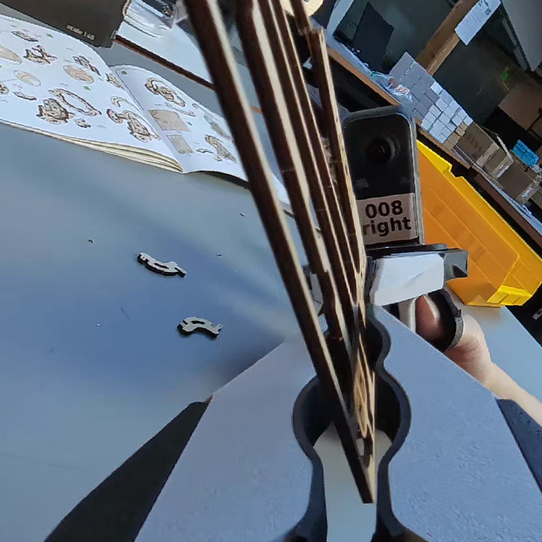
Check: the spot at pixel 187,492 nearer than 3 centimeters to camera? no
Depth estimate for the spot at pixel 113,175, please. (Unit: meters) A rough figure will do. roughly 0.36 meters
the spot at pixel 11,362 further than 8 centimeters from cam yes
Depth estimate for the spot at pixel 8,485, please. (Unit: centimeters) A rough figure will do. roughly 16 centimeters
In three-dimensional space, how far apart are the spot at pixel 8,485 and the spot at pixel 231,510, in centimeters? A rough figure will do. roughly 12 centimeters
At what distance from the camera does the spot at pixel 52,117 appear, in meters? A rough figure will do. roughly 0.36 meters
